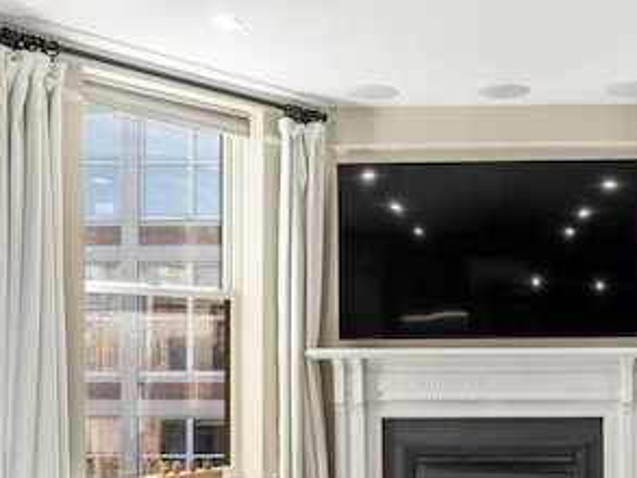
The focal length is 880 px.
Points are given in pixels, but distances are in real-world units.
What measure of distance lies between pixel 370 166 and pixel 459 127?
1.67 ft

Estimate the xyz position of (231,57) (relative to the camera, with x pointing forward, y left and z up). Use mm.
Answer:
(3988, 367, 791)

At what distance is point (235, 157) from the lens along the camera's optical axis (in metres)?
4.55

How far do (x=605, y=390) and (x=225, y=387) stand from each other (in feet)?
6.25

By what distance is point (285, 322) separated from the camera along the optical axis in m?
4.38

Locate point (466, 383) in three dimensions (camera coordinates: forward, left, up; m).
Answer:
(4.32, -0.74, -0.73)

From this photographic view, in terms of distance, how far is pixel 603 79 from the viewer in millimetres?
4022

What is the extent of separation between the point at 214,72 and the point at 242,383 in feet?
4.99

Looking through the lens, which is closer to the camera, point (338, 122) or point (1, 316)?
point (1, 316)

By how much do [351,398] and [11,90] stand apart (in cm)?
207

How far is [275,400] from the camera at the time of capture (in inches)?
174

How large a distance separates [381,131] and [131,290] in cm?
150

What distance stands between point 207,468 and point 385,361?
995 millimetres

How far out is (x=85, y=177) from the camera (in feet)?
13.5

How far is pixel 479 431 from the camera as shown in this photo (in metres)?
4.31

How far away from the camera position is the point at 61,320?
11.9ft

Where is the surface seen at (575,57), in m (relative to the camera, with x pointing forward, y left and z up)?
(3.74, -1.11, 0.79)

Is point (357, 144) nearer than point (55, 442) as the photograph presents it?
No

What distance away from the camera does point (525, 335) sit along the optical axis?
4.35m

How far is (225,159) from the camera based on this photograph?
4549mm
